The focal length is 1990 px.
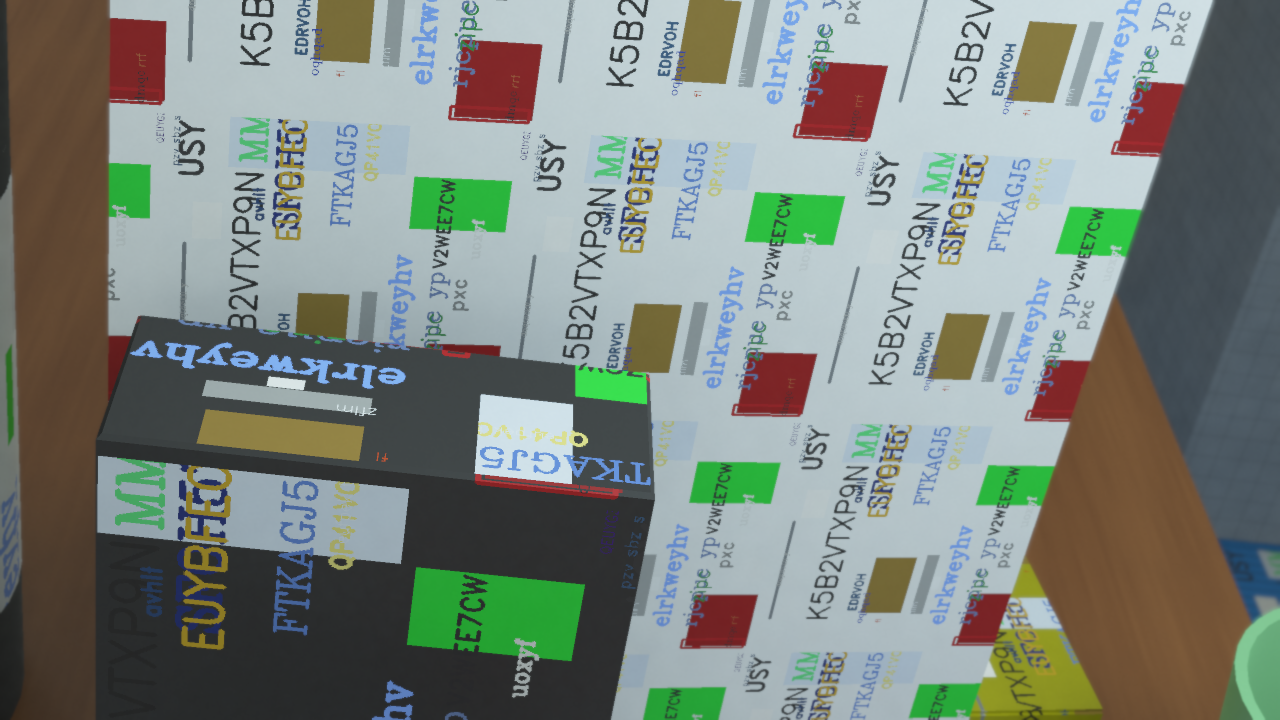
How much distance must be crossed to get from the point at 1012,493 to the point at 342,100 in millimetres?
169

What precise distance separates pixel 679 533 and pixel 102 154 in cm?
42.7

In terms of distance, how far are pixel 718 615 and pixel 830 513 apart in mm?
34

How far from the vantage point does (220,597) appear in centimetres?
33.5

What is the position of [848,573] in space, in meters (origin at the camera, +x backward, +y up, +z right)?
(-0.426, -0.046, 0.045)

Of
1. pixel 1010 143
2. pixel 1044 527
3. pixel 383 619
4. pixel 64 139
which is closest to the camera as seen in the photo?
pixel 383 619

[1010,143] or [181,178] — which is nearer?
[181,178]

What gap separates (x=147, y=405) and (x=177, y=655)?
4.7cm

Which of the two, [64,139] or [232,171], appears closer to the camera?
[232,171]

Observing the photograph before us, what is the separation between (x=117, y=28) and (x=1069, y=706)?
0.341 meters

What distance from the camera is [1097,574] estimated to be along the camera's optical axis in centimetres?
64.2

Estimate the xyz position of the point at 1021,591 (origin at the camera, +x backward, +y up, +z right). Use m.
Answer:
(-0.593, -0.069, 0.113)

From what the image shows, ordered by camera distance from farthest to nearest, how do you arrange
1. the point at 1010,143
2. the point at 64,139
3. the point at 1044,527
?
the point at 64,139 > the point at 1044,527 > the point at 1010,143

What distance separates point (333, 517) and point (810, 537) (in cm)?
12.7

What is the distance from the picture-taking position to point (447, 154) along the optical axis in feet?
1.150

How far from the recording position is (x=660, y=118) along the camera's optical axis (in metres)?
0.354

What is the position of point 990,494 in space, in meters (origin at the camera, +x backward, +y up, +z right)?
(-0.421, -0.028, 0.074)

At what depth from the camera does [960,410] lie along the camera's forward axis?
0.406 metres

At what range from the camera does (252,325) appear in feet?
1.193

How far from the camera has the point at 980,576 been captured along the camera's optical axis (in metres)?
0.434

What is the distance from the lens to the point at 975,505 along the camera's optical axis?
1.383 feet

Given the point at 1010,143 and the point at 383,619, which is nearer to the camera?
the point at 383,619

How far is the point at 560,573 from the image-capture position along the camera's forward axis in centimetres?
33.3
